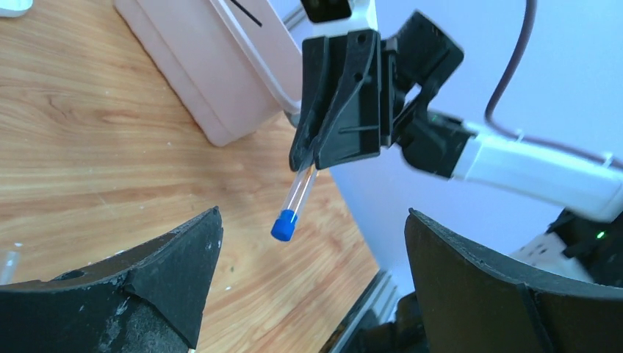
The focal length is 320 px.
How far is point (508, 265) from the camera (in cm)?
8.6
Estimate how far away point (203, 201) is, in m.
0.399
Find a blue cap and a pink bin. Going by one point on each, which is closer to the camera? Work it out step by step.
Blue cap: at (284, 226), depth ≈ 18.7 cm
Pink bin: at (228, 60), depth ≈ 39.6 cm
Depths: 18.7 < 39.6
Closer to the camera: blue cap
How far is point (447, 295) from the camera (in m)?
0.102
